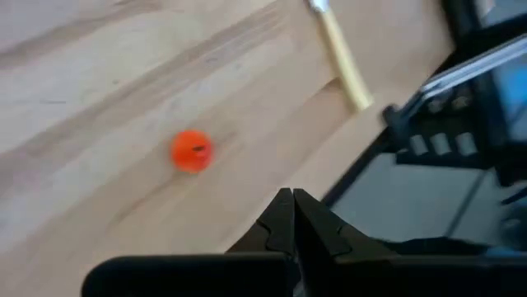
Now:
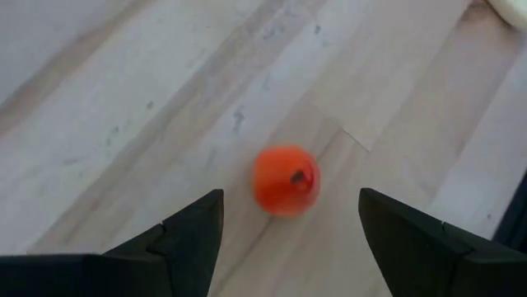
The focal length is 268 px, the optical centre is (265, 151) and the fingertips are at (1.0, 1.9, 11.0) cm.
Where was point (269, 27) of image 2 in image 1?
[210, 55]
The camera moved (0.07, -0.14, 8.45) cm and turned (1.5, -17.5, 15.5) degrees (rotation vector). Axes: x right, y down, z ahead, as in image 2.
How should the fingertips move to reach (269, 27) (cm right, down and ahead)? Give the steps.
In image 1: (210, 55)
Lens distortion: small
Corrected for the turn = (210, 55) rotated by (-1.5, 17.5, -15.5) degrees = (270, 72)
Shift in y = 72 − 27 = 45 px
Pixels from centre = 72 − 151 = -79 px
Depth = (focal length × move down − pixels from centre × move ahead) / shift = (268 × (-0.14) − (-79) × 8.45) / 45 = (-37.52 − (-667.55)) / 45 = 630.03 / 45 = 14.0 cm
Right of the camera = (x − centre x) × depth / focal length = (269 − 265) × 14.0 / 268 = 0.2 cm
Down from the camera = (y − centre y) × depth / focal length = (27 − 151) × 14.0 / 268 = -6.5 cm
Offset = (right, down, depth) − fingertips = (0.2, -6.5, 14.0) − (1.0, 1.9, 11.0) = (-0.8, -8.4, 3.0) cm
Would the fingertips close on that exact spot? no
